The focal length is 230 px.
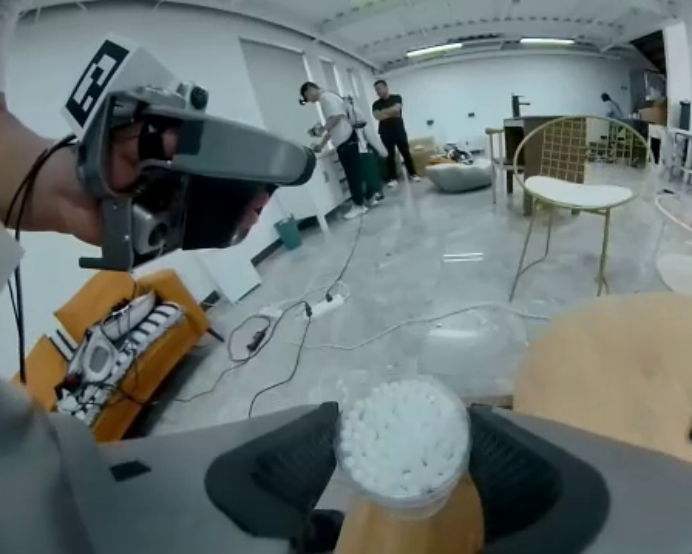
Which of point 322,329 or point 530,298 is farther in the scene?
point 322,329

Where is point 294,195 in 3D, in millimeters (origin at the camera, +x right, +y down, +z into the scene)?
(-563, -859, 2461)

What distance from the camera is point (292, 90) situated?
2.869m

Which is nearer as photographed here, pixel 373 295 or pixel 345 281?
pixel 373 295

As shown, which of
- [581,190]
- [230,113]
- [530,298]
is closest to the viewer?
[581,190]

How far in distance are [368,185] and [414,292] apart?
7.252 feet

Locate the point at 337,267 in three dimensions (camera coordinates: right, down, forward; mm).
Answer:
(-62, -66, 1694)

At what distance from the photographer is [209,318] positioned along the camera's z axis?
1746 millimetres

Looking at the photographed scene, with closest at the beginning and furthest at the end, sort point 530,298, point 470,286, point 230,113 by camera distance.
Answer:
1. point 530,298
2. point 470,286
3. point 230,113

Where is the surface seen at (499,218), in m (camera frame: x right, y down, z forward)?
(1.186, -0.486, 1.552)

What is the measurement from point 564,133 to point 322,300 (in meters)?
1.938

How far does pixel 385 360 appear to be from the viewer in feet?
2.814

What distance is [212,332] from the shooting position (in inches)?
51.69

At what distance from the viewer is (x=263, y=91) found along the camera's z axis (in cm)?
243.8

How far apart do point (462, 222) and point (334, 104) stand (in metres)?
1.751

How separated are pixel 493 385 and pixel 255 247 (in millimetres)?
2309

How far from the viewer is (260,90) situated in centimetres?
239.7

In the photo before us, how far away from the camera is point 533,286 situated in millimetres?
860

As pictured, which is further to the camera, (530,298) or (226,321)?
(226,321)

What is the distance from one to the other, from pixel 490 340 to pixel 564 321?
0.590 m

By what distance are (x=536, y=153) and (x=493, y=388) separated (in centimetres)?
158.3

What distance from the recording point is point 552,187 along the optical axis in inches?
25.01

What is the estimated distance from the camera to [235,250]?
1811 mm
